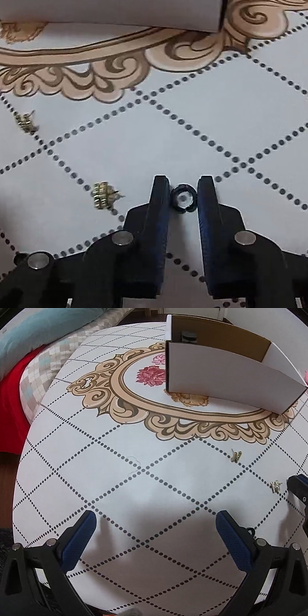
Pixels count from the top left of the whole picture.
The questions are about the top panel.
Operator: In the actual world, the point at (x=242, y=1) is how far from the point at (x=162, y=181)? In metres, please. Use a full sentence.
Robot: In the real scene, the point at (x=242, y=1) and the point at (x=162, y=181) are separated by 0.13m, point to point.
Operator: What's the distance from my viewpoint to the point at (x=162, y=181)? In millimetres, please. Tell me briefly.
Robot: The point at (x=162, y=181) appears at a camera distance of 122mm.
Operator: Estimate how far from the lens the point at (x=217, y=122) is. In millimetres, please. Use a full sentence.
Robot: The estimated depth of the point at (x=217, y=122) from the camera is 139mm.
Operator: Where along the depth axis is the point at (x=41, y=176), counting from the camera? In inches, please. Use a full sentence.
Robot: The estimated depth of the point at (x=41, y=176) from the camera is 6in.
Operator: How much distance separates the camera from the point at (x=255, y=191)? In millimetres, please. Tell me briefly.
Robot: Measured from the camera, the point at (x=255, y=191) is 127mm away.
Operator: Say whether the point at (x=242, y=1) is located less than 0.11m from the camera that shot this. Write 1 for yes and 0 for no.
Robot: 0
